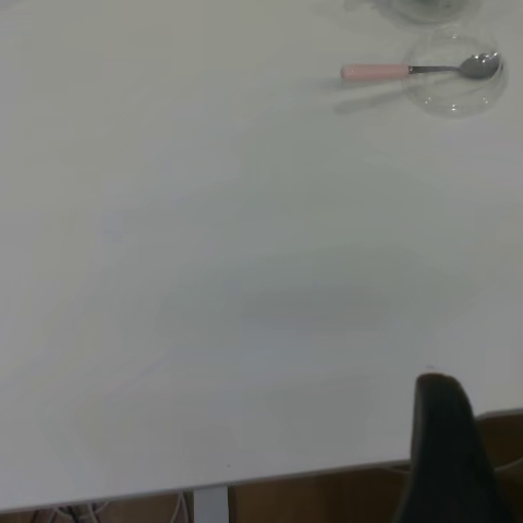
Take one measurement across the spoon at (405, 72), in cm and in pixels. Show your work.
Physical size ≈ 13.4 cm
Opposite edges: (342, 77), (499, 65)
Apparent size = √((499 - 342)² + (77 - 65)²) = 157 px
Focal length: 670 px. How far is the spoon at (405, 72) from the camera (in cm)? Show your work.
Distance = focal length × physical size / apparent size = 670 × 13.4 / 157 = 57.2 cm
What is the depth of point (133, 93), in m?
0.586
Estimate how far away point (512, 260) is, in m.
0.509
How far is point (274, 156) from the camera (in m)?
0.555
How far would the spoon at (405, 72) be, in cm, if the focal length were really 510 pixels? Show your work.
Distance = focal length × physical size / apparent size = 510 × 13.4 / 157 = 43.5 cm
